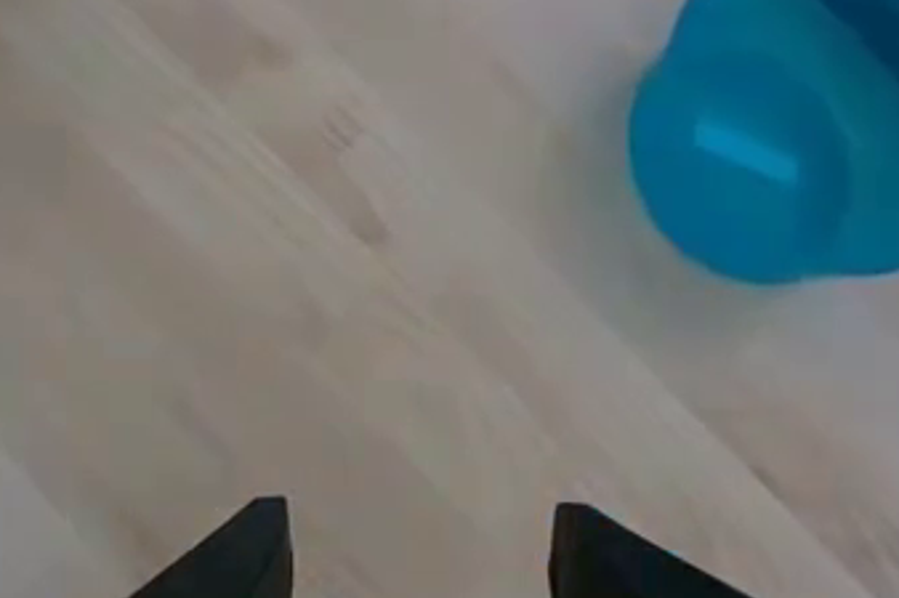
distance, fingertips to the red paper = Not visible.
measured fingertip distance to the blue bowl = 30.4 centimetres.
